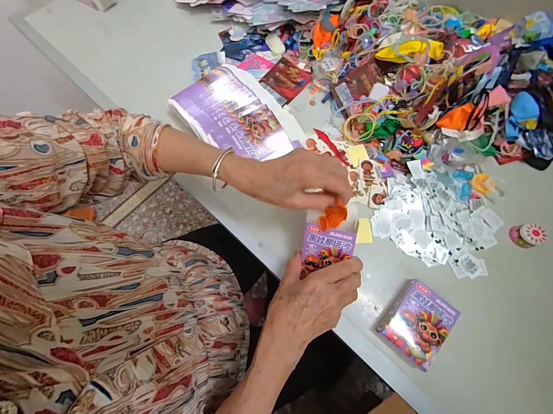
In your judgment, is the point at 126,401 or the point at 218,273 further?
the point at 218,273

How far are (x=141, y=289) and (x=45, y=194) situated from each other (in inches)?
4.92

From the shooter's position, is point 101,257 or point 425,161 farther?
point 425,161

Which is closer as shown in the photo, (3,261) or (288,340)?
(3,261)

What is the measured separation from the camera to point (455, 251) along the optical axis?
37.2cm

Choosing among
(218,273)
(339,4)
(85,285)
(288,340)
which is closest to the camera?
(85,285)

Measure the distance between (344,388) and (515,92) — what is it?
94.5 cm

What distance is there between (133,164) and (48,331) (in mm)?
209

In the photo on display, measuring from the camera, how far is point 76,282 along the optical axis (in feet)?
0.692

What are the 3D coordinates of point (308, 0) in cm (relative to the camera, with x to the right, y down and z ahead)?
(6.2, -40.5, 48.5)

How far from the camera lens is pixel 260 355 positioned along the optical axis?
266mm

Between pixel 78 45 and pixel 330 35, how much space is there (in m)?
0.648

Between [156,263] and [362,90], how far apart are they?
43.7 cm

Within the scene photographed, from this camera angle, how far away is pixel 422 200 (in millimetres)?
389

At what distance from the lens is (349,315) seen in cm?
34.9

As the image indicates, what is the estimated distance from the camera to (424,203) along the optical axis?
387 millimetres

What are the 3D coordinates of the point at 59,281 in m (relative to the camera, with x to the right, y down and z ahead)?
(-0.174, 0.060, 0.199)

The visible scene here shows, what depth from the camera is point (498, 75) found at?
1.192ft

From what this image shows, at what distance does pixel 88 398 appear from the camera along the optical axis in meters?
0.178

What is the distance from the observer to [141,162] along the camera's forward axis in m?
0.317

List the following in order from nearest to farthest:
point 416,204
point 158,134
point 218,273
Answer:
1. point 158,134
2. point 416,204
3. point 218,273

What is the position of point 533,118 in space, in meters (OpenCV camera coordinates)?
(0.413, -0.143, 0.398)

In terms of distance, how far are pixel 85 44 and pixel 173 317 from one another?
0.767 meters
